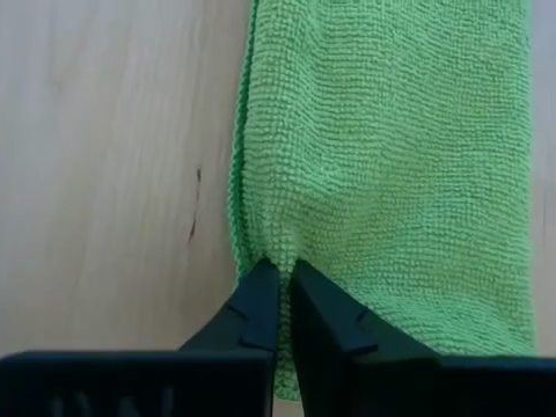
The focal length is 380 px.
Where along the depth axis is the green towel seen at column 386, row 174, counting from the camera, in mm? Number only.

129

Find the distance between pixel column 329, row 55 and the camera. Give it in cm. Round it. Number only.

13

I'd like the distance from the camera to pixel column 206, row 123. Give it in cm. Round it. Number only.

11

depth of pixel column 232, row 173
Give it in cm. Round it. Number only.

11

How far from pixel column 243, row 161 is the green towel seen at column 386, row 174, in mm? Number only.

50

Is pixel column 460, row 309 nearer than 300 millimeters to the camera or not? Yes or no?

Yes.

